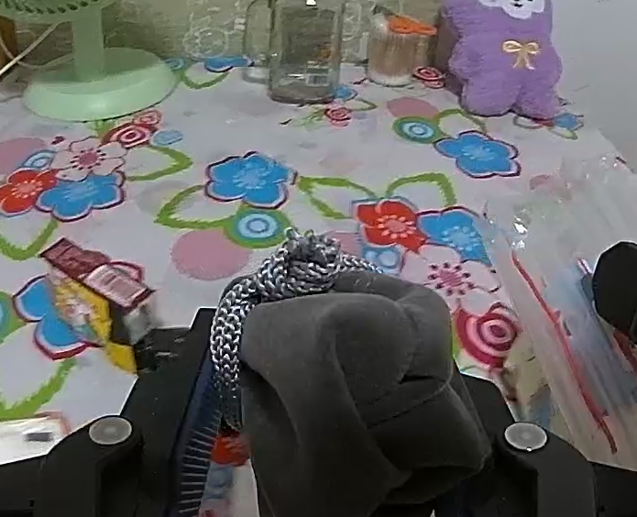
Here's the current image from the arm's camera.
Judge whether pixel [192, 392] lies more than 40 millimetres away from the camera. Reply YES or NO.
YES

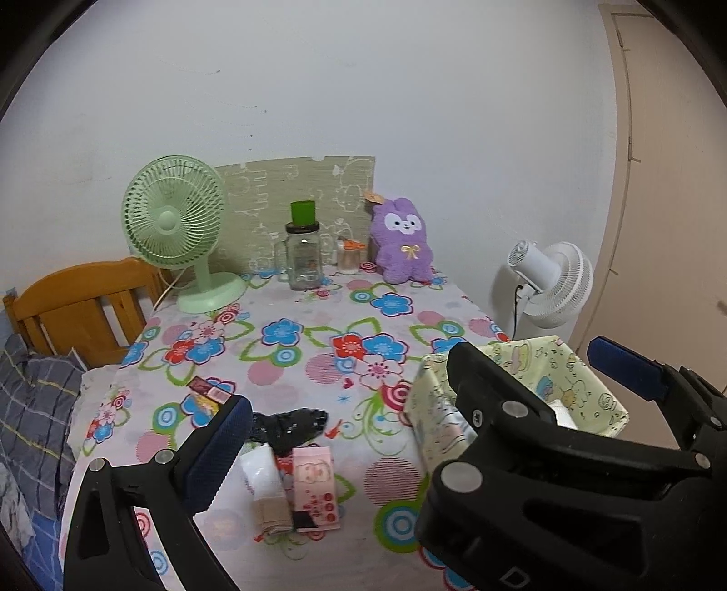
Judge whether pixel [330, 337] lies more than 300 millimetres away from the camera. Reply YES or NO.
YES

